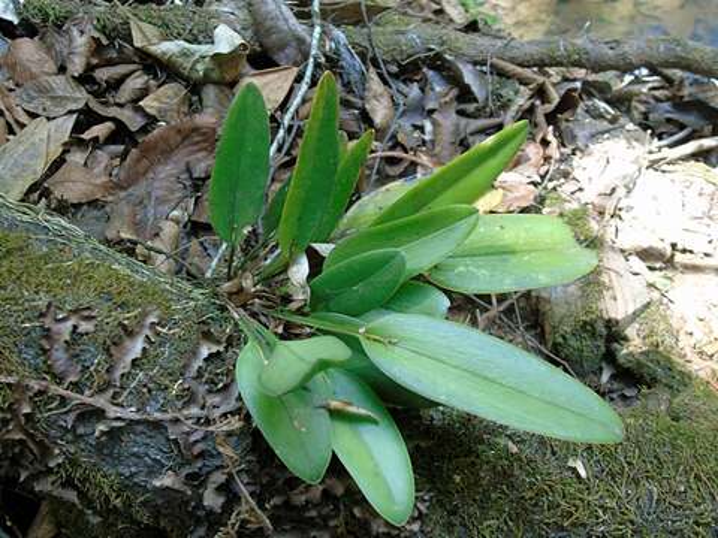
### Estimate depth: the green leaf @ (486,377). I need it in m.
0.589 m

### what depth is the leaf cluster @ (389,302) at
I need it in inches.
25.8 in

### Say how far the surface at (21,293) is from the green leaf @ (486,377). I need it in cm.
24.6 cm

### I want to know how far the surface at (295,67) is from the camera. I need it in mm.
852 mm

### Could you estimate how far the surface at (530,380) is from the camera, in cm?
58.7 cm

